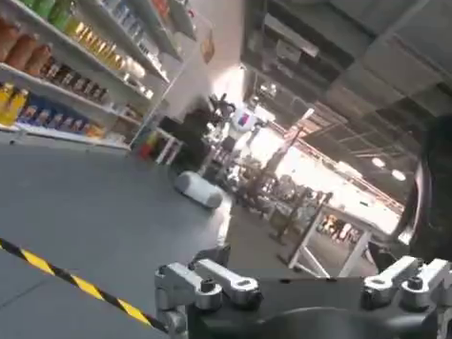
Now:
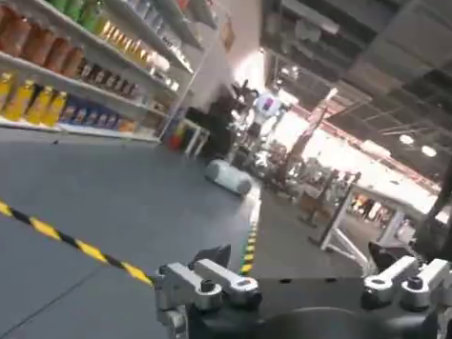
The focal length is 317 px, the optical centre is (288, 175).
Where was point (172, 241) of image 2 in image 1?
[130, 254]
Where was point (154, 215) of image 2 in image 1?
[115, 226]
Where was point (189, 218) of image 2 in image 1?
[152, 230]
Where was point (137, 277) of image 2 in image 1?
[88, 292]
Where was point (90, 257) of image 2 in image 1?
[35, 268]
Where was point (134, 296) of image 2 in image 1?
[81, 312]
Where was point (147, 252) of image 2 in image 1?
[101, 265]
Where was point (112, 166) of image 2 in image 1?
[73, 171]
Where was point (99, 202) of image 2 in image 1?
[54, 209]
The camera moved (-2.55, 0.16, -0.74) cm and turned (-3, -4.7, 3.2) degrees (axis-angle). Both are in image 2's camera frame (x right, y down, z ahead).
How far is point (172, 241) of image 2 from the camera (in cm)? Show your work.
Same point in image 1: (130, 254)
Lens distortion: small
With the camera's turn undone = (130, 254) rotated by (3, 4.7, -3.2) degrees = (167, 242)
Shift in x = 167 - 172 = -5 px, too small to triangulate
Estimated depth: about 158.7 cm
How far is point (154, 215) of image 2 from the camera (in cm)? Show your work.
Same point in image 1: (115, 226)
Lens distortion: small
With the camera's turn undone = (115, 226) rotated by (3, 4.7, -3.2) degrees = (151, 216)
Shift in x = 151 - 154 = -3 px, too small to triangulate
Estimated depth: about 182.3 cm
